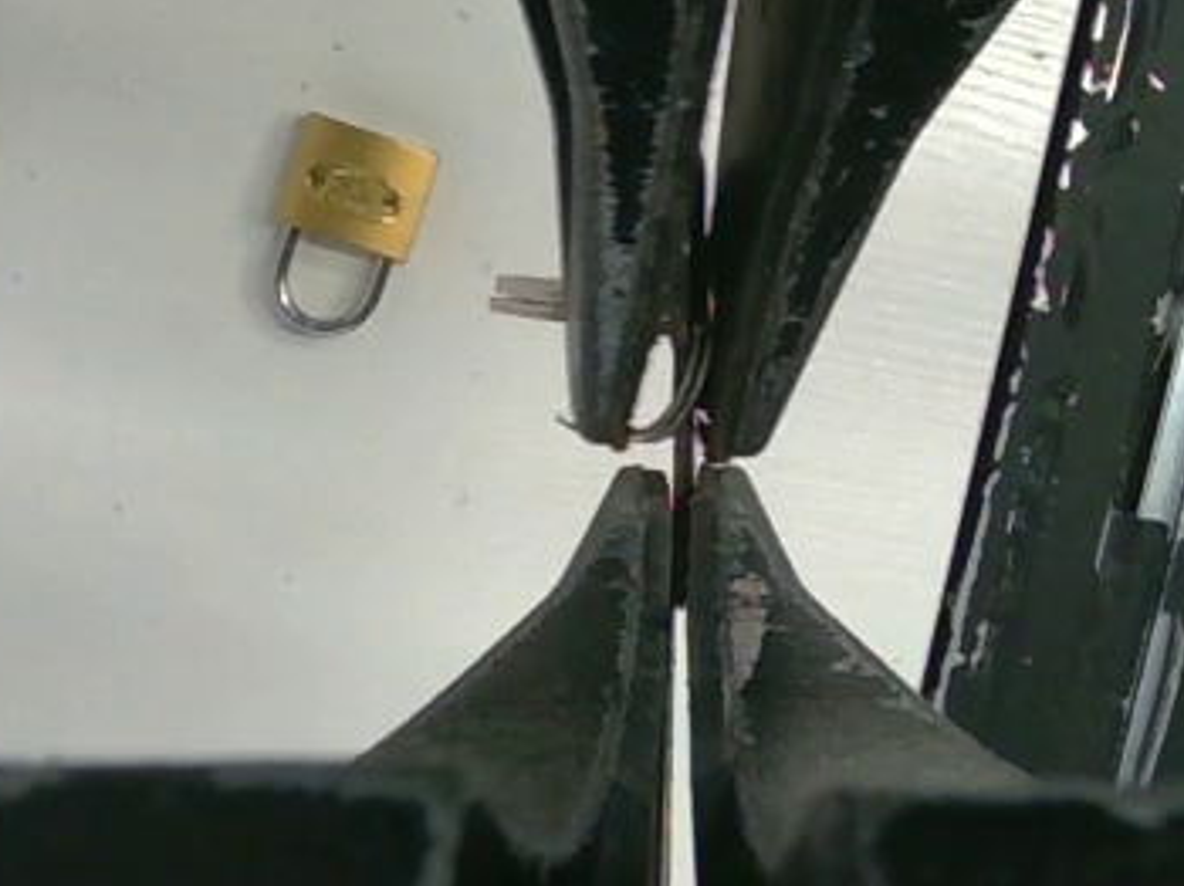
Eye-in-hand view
how wide the small brass padlock seen at x=356, y=184 is?
Answer: 37 mm
how long is the small brass padlock seen at x=356, y=184
Answer: 58 mm
distance from camera to the small brass padlock seen at x=356, y=184?
Answer: 394 mm
